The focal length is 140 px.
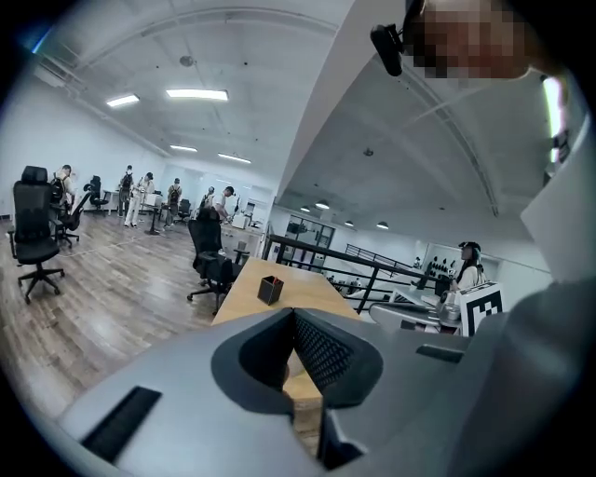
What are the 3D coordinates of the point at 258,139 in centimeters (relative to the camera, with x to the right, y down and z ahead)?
(-133.1, -340.6, 417.8)

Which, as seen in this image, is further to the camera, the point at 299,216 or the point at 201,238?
the point at 299,216

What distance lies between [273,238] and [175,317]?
136.4 centimetres

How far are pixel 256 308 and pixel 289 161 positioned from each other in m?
2.26

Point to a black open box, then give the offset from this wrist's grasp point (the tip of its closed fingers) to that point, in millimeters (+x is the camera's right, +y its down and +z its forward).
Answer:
(271,289), offset (-136, 205, 563)

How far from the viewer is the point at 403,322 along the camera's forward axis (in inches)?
5.22

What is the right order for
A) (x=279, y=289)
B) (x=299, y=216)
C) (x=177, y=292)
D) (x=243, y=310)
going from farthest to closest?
(x=299, y=216)
(x=177, y=292)
(x=279, y=289)
(x=243, y=310)

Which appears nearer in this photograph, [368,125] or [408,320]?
[408,320]

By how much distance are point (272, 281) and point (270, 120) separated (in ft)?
13.85

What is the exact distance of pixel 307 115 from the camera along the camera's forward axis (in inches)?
40.43

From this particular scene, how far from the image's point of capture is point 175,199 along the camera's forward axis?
3547mm

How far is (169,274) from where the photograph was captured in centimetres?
168.2

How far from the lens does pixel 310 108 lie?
0.94 metres

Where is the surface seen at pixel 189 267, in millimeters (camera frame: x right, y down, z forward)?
(-1919, 539, 2124)

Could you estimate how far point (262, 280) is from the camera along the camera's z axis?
0.70 meters

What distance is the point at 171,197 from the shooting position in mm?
3437

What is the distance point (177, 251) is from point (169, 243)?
0.53m

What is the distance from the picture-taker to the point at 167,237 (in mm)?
3056
